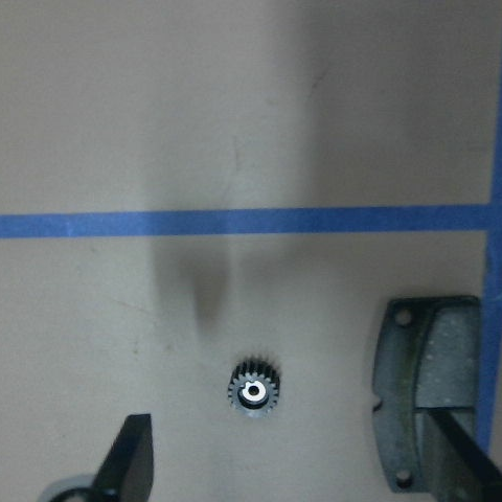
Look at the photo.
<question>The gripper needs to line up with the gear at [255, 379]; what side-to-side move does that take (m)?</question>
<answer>left by 0.009 m</answer>
